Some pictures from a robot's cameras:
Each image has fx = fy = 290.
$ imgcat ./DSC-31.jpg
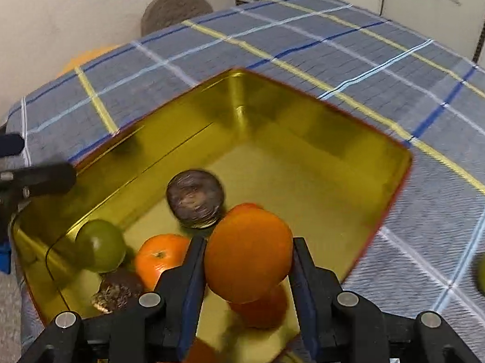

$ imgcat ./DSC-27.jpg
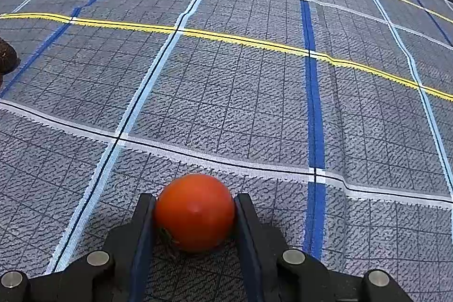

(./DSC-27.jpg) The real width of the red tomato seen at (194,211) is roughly three centimetres.
